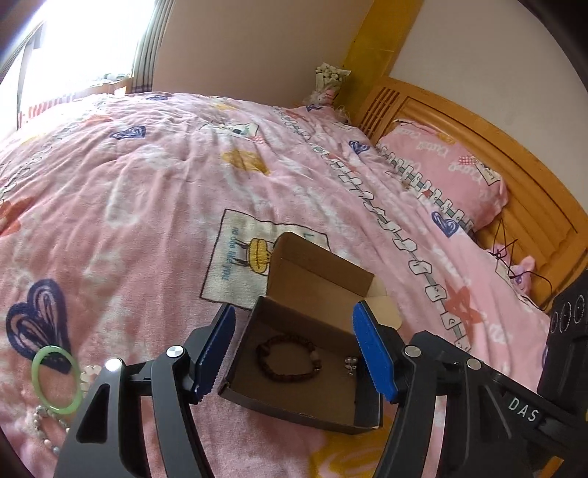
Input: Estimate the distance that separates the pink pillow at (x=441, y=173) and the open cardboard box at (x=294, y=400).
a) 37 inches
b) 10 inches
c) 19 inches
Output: a)
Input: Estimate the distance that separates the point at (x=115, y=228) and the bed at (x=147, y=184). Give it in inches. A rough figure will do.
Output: 5 inches
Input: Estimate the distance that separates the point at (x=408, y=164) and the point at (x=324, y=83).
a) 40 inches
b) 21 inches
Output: a)
